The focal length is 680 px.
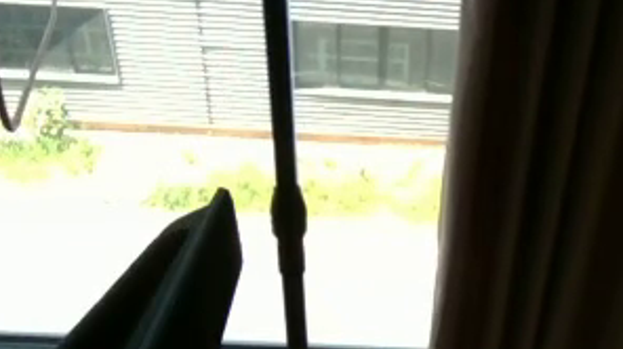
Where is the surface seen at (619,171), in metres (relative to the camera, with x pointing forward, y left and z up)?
(0.984, -0.469, 0.009)

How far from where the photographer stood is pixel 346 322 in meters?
1.549

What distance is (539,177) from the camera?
3.447ft

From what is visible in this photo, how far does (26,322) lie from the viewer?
1.660 metres

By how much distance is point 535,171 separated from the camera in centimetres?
104.7

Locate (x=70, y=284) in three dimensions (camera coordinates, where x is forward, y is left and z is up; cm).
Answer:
(160.8, 52.2, -25.0)

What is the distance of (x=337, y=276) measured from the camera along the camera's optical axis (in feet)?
4.941

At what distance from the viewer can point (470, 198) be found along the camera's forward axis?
1.048 metres

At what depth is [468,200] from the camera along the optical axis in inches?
41.22

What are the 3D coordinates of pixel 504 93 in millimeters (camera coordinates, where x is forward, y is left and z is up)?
(987, -284, 120)

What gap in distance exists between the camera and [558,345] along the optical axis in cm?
116.5

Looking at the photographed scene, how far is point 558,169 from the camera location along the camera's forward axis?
101.8 centimetres
